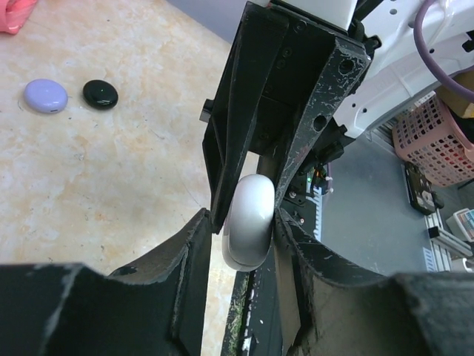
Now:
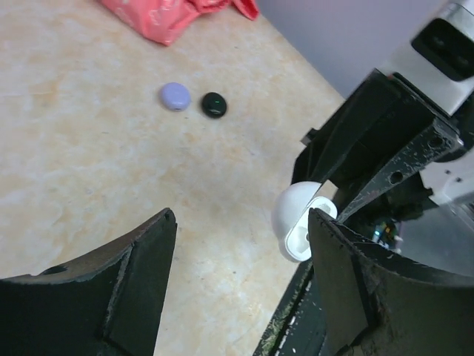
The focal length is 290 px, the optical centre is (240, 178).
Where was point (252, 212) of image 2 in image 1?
[179, 201]
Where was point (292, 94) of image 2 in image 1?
[189, 61]
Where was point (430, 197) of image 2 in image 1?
[345, 134]
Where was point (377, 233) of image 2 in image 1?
[309, 179]
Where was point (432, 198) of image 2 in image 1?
[347, 134]
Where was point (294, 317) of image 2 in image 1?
[253, 290]
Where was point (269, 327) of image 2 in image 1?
[231, 309]
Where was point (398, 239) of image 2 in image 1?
[328, 179]
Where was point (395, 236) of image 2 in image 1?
[326, 177]
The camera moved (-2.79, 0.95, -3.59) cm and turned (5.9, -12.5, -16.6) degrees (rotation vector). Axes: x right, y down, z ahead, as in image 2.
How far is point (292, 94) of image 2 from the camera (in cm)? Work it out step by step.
In image 1: (189, 61)
Lens distortion: small
Corrected for the turn = (189, 61) rotated by (-5.9, 12.5, 16.6) degrees = (283, 94)
Shift in x = 283 - 292 = -9 px, too small to triangulate
Depth by eye ≈ 64.9 cm
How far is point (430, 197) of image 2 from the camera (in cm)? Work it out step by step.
In image 1: (345, 134)
Lens distortion: small
Corrected for the turn = (345, 134) rotated by (-5.9, 12.5, 16.6) degrees = (428, 206)
Shift in y = 206 - 197 = 9 px, too small to triangulate
Depth by eye ≈ 46.1 cm
